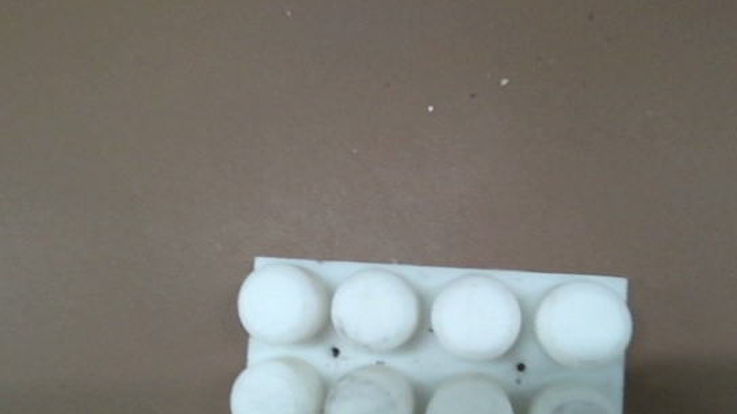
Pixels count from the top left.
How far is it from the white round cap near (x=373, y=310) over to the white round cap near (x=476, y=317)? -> 3.1 centimetres
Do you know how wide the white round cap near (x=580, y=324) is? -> 2.7 centimetres
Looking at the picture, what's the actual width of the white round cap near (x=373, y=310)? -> 2.7 centimetres
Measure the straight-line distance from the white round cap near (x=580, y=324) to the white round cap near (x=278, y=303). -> 9.3 centimetres
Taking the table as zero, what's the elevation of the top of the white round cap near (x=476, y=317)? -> 2.5 centimetres
